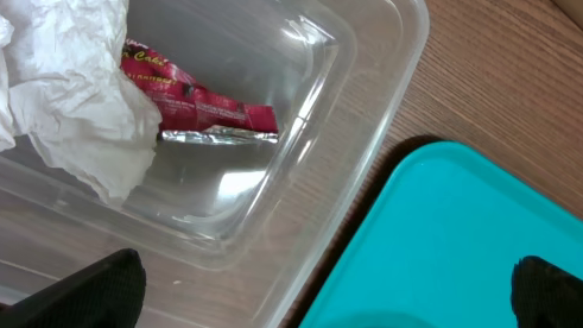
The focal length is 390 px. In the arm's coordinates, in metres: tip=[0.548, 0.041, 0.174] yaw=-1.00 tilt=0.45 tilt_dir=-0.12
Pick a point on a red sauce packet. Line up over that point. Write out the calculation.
Red sauce packet: at (206, 119)
Going straight down, the gripper lands at: (253, 155)
Offset right in the picture ~ -0.029 m
Offset up in the picture ~ 0.027 m
Picture right, in the arm's axes = (cos(yaw), sin(yaw)) = (cos(-1.00), sin(-1.00)) = (0.540, -0.841)
Picture up, in the arm's axes = (-sin(yaw), cos(yaw)) = (0.841, 0.540)
Move = offset right * picture right + offset up * picture up = -0.029 * (0.540, -0.841) + 0.027 * (0.841, 0.540) = (0.007, 0.039) m
Goal = tip + move = (0.548, 0.041) + (0.007, 0.039) = (0.555, 0.080) m
Length of the move = sqrt(0.007**2 + 0.039**2) = 0.040 m
Lined up before moving (within 0.02 m)? 0.040 >= 0.02, so no
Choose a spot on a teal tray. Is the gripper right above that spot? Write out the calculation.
Teal tray: at (417, 288)
Going straight down, the gripper lands at: (253, 155)
Offset right in the picture ~ 0.128 m
Offset up in the picture ~ -0.115 m
Picture right, in the arm's axes = (cos(yaw), sin(yaw)) = (cos(-1.00), sin(-1.00)) = (0.540, -0.841)
Picture up, in the arm's axes = (-sin(yaw), cos(yaw)) = (0.841, 0.540)
Move = offset right * picture right + offset up * picture up = 0.128 * (0.540, -0.841) + (-0.115) * (0.841, 0.540) = (-0.028, -0.170) m
Goal = tip + move = (0.548, 0.041) + (-0.028, -0.170) = (0.520, -0.129) m
Length of the move = sqrt((-0.028)**2 + (-0.170)**2) = 0.172 m
Lined up (within 0.02 m)? 0.172 >= 0.02, so no
